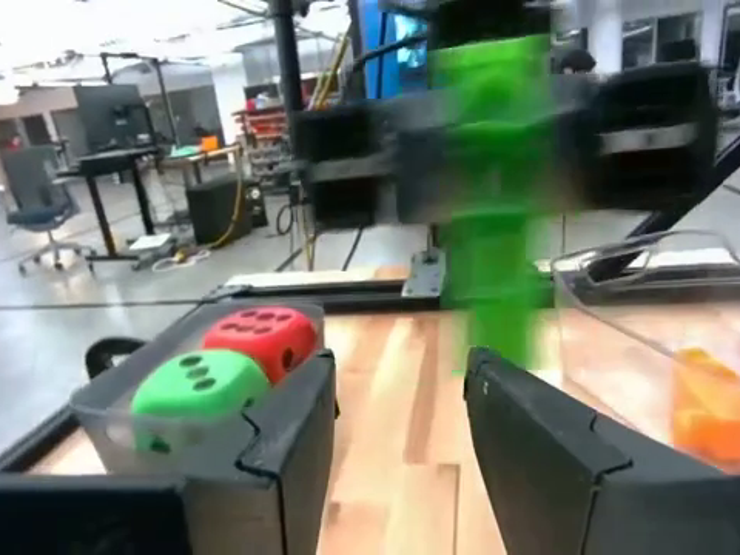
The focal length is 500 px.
Judge whether the spot at pixel (398,406) lies more than 300 mm away from the camera. -> yes
Checking: how far is the spot at pixel (65,423) from my camera right now? -> 462 mm
Q: distance between the spot at pixel (290,62) and the spot at pixel (398,406)? -> 933 mm
What distance is the spot at pixel (269,255) from the camera at? -> 4404 mm
depth from camera for the spot at pixel (429,409) -> 437 mm
